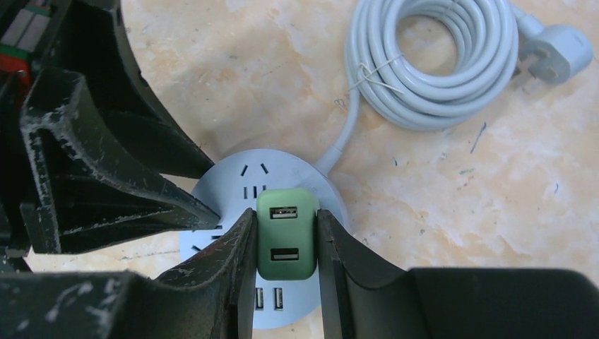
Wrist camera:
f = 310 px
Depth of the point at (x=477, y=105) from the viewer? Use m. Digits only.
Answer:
0.20
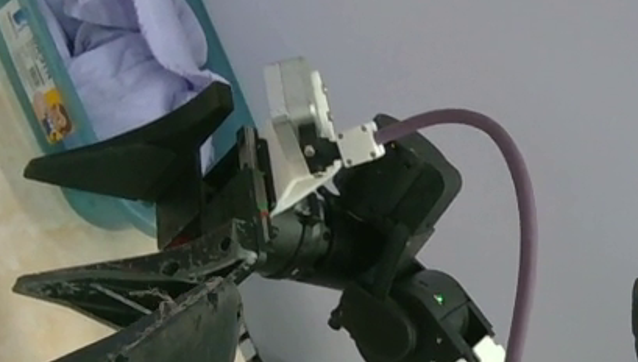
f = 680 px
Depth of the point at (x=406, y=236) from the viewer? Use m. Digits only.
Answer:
0.42
